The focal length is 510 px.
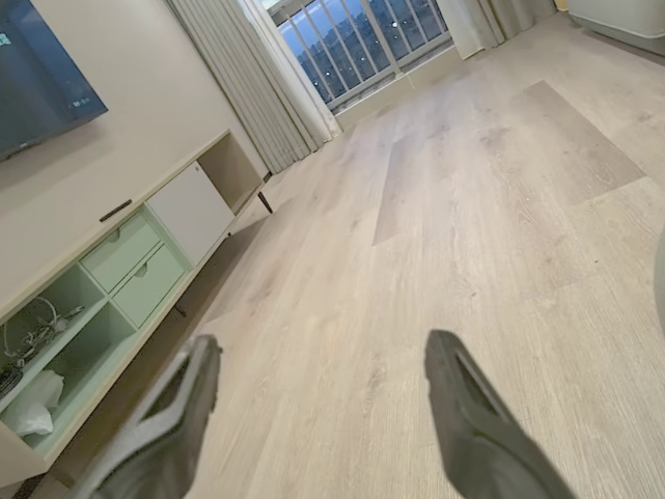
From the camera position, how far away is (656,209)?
105.8 centimetres

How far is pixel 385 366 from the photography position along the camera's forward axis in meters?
1.095

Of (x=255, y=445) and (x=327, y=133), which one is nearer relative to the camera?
(x=255, y=445)

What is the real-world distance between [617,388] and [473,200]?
0.893 m

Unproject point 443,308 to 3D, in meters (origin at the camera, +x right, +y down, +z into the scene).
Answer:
(0.248, 0.135, 1.160)

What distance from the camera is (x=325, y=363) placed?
4.042 ft

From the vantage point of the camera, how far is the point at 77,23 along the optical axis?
8.849 ft

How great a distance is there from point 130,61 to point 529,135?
2.304m

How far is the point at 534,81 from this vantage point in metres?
2.285

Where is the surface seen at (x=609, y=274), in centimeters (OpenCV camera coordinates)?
(51.1, 4.8, 96.7)

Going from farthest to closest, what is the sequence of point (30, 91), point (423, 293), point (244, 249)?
point (244, 249) → point (30, 91) → point (423, 293)

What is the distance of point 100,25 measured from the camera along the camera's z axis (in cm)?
288.1

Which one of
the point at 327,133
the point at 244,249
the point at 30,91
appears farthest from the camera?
the point at 327,133

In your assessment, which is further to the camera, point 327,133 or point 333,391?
point 327,133

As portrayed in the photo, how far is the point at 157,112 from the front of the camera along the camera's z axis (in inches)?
118.60

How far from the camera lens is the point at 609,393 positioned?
747 mm

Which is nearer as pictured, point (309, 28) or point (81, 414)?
point (81, 414)

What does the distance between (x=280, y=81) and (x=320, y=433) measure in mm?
3191

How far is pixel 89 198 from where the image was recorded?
7.310ft

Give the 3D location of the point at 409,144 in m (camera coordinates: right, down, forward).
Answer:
(0.375, -0.508, 2.561)

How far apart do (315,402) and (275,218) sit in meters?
1.700

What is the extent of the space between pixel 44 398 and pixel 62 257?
40.5 centimetres

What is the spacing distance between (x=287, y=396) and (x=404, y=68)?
10.666ft
